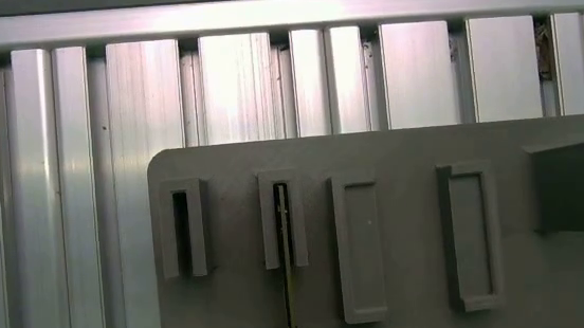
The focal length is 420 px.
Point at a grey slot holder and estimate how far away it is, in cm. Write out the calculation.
Pixel: (467, 187)
Opposite edges: (464, 162), (478, 310)
Size in pixels = sqrt((478 - 464)**2 + (310 - 162)**2) = 149 px
Physical size ~ 5.9 cm
Depth = focal length * physical size / size in pixels = 420 * 5.9 / 149 = 16.6 cm
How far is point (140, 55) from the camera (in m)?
0.181
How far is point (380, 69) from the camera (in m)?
0.185
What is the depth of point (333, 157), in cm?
17.2
